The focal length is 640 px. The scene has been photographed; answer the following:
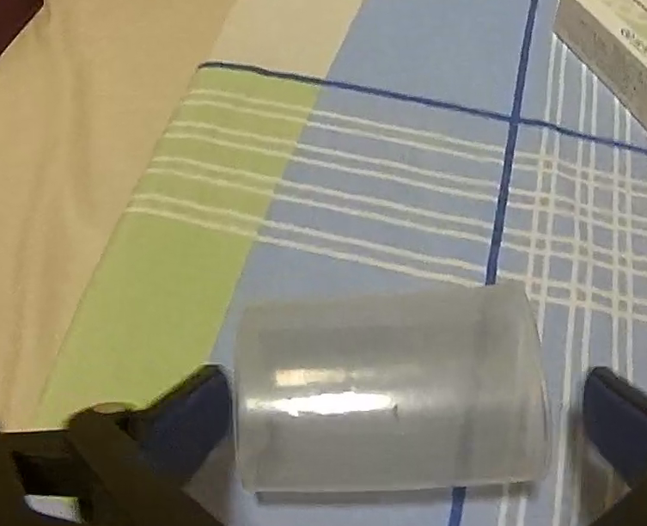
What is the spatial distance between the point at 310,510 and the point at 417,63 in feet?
0.572

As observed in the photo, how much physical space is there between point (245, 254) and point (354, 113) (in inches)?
2.79

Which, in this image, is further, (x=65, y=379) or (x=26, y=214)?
(x=26, y=214)

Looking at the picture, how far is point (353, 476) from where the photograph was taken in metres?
0.137

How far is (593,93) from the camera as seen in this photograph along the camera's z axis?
0.237 m

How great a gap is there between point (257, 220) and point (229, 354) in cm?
4.8

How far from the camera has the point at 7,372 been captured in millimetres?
472

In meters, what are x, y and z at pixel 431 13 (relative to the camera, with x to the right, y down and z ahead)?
(0.046, -0.110, 0.265)

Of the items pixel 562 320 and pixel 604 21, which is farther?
pixel 604 21

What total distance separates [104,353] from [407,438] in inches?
3.81

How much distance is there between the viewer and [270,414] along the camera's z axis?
13.7 centimetres

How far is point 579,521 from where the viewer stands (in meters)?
0.151

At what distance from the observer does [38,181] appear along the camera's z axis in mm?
572

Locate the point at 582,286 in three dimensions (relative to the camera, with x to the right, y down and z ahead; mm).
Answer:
(81, 8, 190)

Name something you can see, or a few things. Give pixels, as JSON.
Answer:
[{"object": "clear plastic cup", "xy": [391, 384]}]

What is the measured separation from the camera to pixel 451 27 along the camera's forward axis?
259 mm

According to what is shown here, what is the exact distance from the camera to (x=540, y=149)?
221mm

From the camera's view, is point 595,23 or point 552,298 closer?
point 552,298
